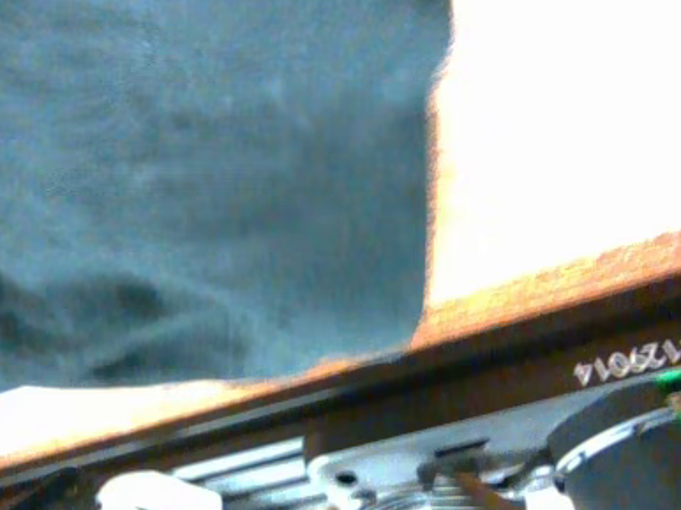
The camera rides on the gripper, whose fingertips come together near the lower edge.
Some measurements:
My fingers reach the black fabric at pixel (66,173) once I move 40 mm to the left, 44 mm up and 41 mm forward.
